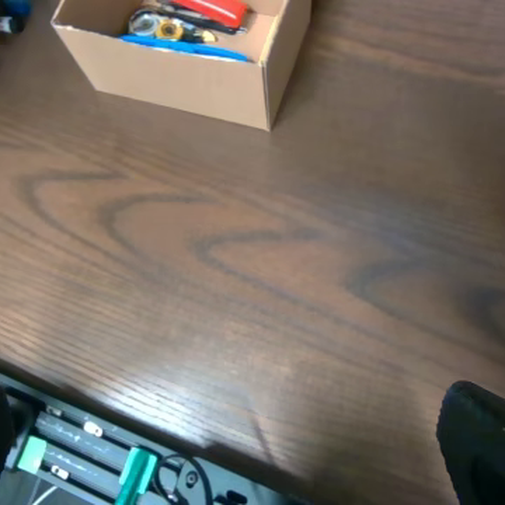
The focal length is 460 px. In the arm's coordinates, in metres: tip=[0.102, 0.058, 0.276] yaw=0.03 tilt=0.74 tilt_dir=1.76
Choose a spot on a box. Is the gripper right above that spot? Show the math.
Box: at (226, 90)
Going straight down, the gripper lands at: (274, 398)
Gap right in the image ~ -0.030 m
Gap up in the image ~ 0.251 m
Image right, in the arm's axes = (cos(yaw), sin(yaw)) = (cos(0.03), sin(0.03)) = (1.000, 0.030)
Image up, in the arm's axes = (-sin(yaw), cos(yaw)) = (-0.030, 1.000)
Move = gap right * image right + gap up * image up = -0.030 * (1.000, 0.030) + 0.251 * (-0.030, 1.000) = (-0.038, 0.250) m
Target = tip + move = (0.102, 0.058) + (-0.038, 0.250) = (0.064, 0.308) m
Distance to move = sqrt((-0.038)**2 + 0.250**2) = 0.253 m
Lined up (within 0.02 m)? 0.253 >= 0.02, so no
